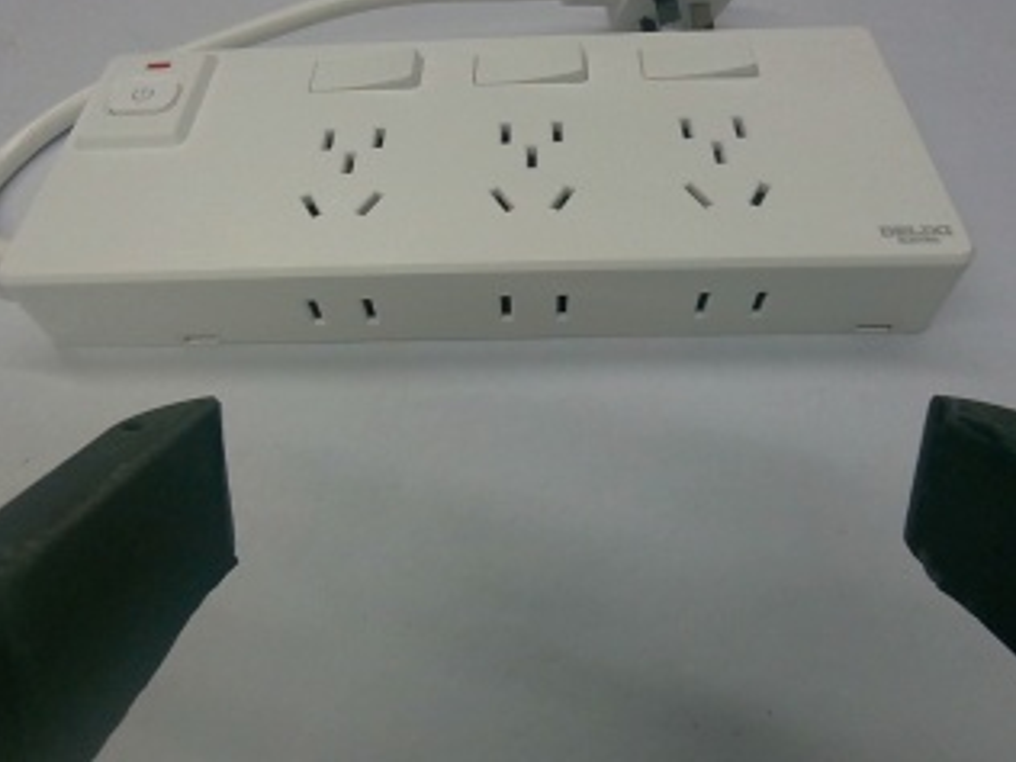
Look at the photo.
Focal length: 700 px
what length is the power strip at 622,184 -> About 21.2 cm.
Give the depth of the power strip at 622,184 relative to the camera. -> About 16.0 cm.
